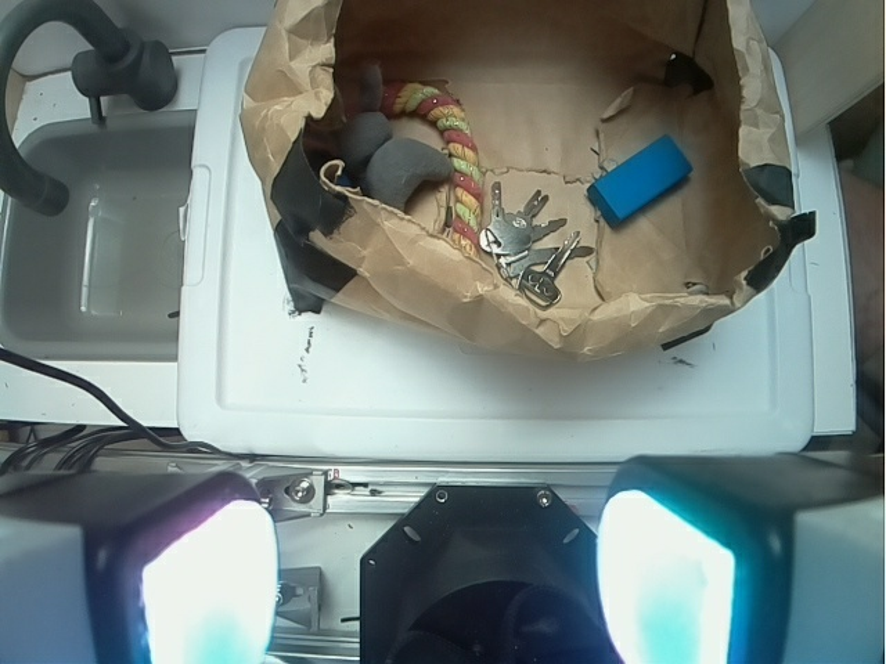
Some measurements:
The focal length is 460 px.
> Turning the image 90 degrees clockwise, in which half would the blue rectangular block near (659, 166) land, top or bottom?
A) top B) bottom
B) bottom
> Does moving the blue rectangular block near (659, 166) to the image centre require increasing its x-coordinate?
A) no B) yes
A) no
